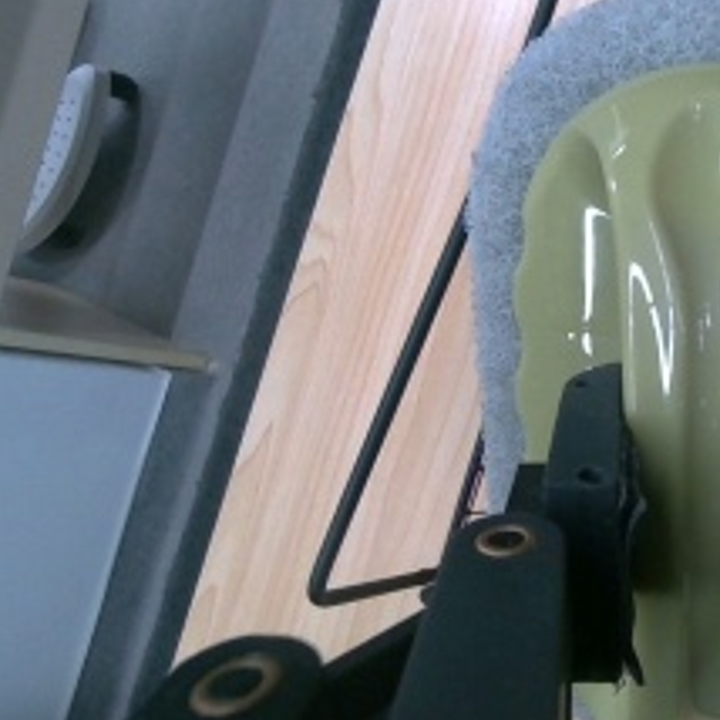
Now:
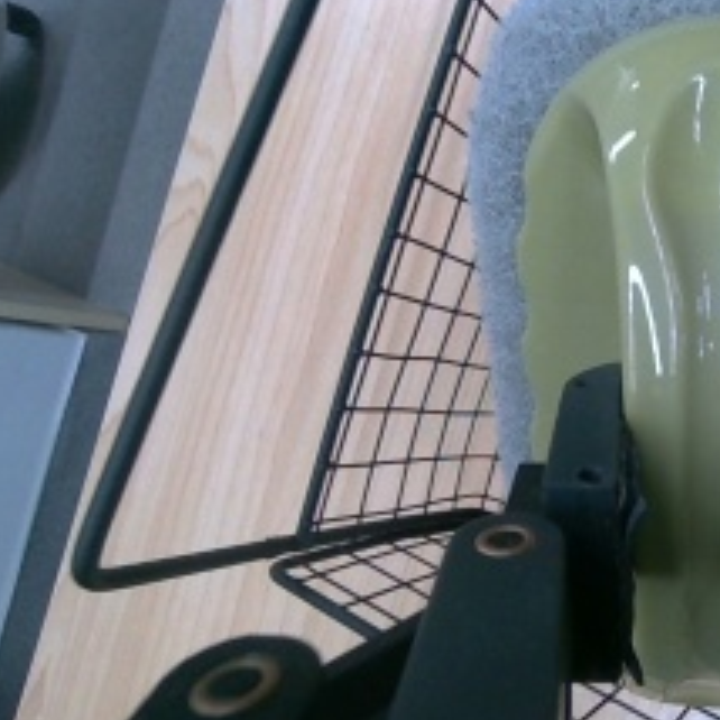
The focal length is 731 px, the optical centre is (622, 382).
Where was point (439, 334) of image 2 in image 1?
hidden
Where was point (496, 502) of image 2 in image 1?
hidden
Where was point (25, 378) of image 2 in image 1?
[116, 413]
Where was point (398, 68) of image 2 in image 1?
hidden
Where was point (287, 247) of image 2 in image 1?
[399, 318]
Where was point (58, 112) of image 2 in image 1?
[151, 168]
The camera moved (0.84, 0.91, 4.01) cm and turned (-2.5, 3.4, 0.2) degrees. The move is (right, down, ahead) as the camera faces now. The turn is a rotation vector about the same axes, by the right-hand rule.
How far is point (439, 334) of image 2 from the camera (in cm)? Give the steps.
In image 1: hidden, so can't triangulate
Depth ≈ 23.9 cm
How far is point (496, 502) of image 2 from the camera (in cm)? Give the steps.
In image 1: hidden, so can't triangulate
Depth ≈ 22.6 cm
